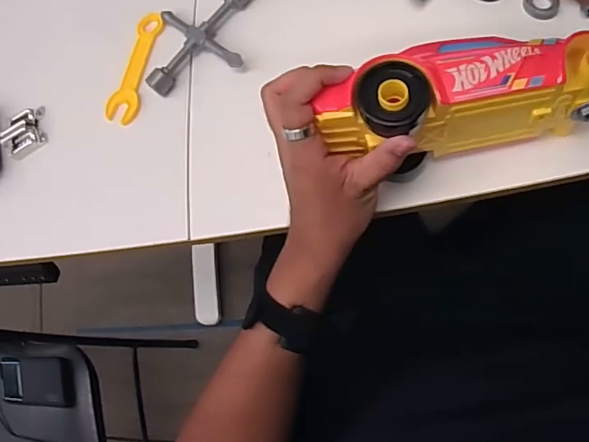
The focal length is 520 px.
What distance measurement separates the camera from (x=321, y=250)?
38.1cm

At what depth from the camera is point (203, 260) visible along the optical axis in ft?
4.116

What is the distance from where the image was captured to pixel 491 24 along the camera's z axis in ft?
1.454

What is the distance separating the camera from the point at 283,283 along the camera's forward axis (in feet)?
1.304

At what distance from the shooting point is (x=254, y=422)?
37.1 cm

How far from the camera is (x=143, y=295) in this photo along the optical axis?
4.124 feet

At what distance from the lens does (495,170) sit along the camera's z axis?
40.9 cm

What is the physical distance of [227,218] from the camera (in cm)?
46.0

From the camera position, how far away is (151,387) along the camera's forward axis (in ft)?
3.532
